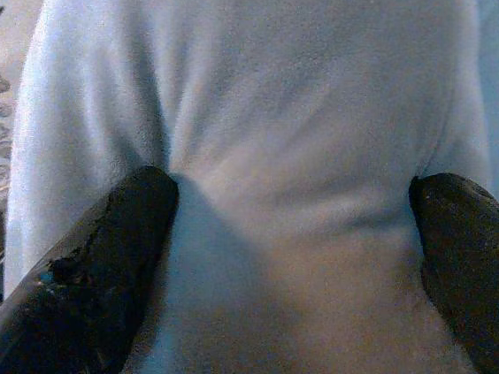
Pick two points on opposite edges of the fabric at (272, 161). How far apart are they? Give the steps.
True size ≈ 12.7 cm
Edge pixels: (12, 161), (488, 161)
Size in pixels = 488 − 12 = 476 px
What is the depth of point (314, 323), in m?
0.08
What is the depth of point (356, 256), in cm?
8.7
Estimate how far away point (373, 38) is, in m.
0.08
